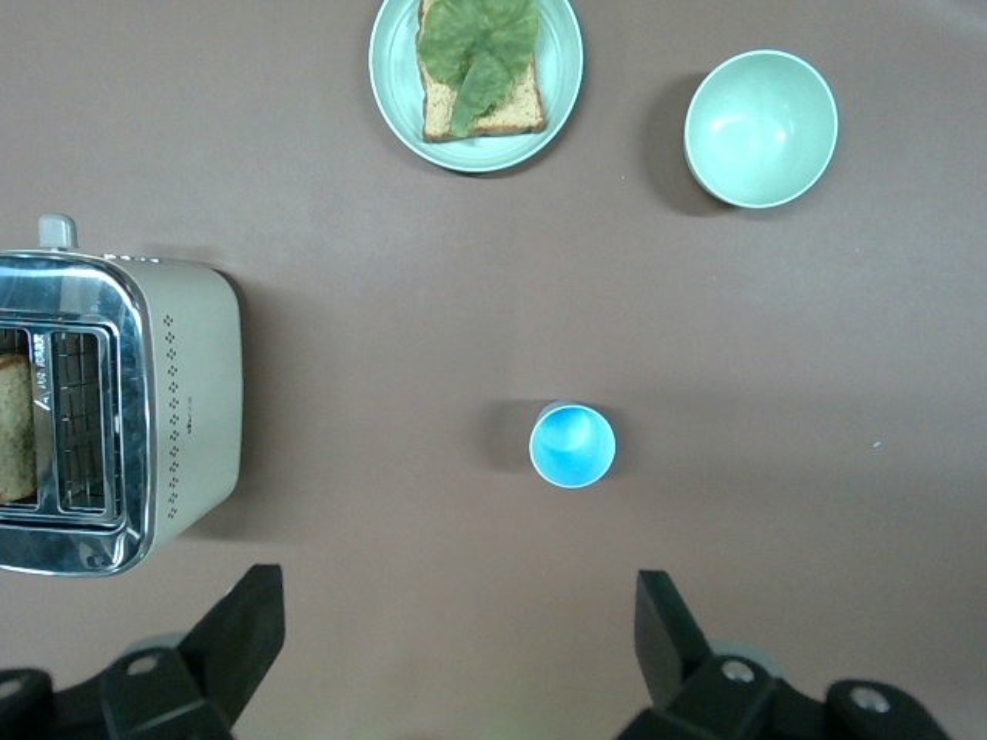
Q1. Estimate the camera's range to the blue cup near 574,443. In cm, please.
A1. 60.5cm

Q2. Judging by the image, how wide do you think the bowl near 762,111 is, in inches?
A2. 5.2in

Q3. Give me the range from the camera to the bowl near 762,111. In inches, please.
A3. 22.2in

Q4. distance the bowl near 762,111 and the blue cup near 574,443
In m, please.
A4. 0.366m

